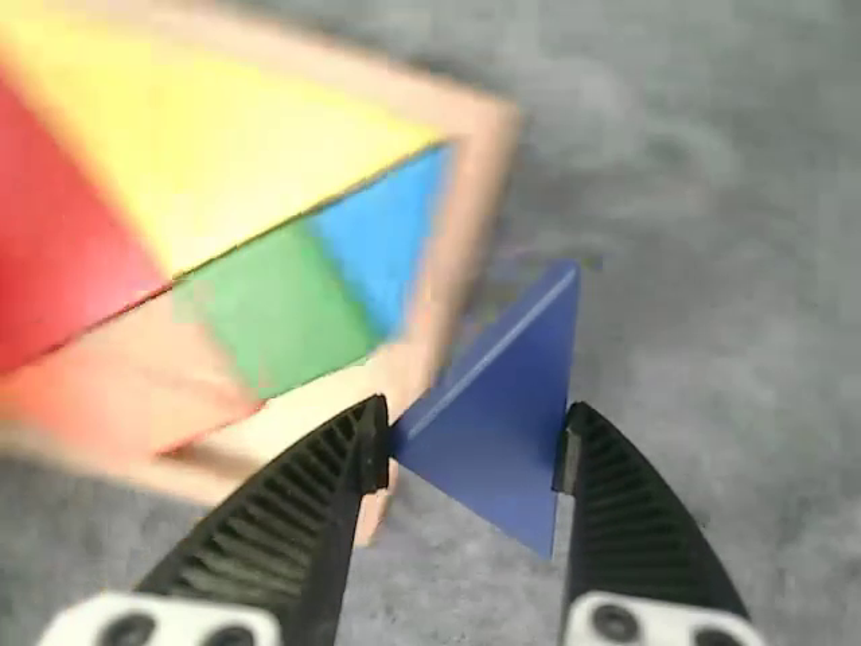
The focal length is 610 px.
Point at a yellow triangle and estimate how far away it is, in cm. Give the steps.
Pixel: (213, 147)
Edge pixels: (161, 263), (224, 55)
Apparent size = √((224 − 161)² + (263 − 55)²) = 217 px
True size ≈ 4.8 cm
Distance = focal length × true size / apparent size = 610 × 4.8 / 217 = 13.5 cm
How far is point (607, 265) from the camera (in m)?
0.150
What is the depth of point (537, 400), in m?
0.118
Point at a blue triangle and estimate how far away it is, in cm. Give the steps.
Pixel: (479, 436)
Edge pixels: (425, 395), (565, 410)
Apparent size = √((565 − 425)² + (410 − 395)²) = 141 px
True size ≈ 2.8 cm
Distance = focal length × true size / apparent size = 610 × 2.8 / 141 = 12.1 cm
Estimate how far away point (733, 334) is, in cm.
15.5
